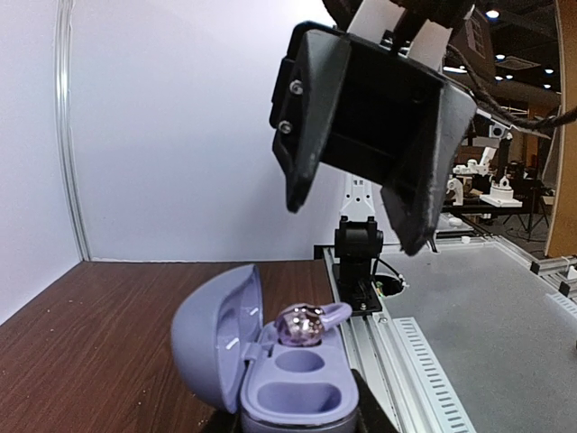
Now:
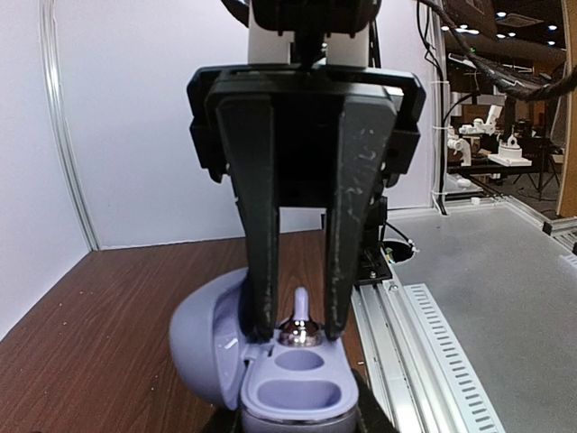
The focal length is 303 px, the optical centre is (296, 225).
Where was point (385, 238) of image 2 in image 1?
[377, 272]
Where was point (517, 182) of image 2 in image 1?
[506, 223]
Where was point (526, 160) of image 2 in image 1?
[516, 201]
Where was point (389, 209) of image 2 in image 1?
[384, 244]
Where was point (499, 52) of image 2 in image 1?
[496, 94]
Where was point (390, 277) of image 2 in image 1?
[380, 309]
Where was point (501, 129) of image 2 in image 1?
[494, 170]
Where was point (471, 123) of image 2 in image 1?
[465, 163]
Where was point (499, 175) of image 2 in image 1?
[489, 215]
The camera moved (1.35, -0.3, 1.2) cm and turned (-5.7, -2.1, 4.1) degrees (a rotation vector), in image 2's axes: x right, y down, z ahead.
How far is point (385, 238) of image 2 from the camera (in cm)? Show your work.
In image 1: (377, 272)
Lens distortion: small
Corrected for the turn = (377, 272) rotated by (5.7, 2.1, -4.1) degrees = (390, 236)
Shift in x = 390 - 385 = 5 px, too small to triangulate
Depth by eye ≈ 63.6 cm
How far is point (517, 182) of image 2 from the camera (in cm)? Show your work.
In image 1: (506, 223)
Lens distortion: too large to triangulate
Depth by eye ≈ 330.5 cm
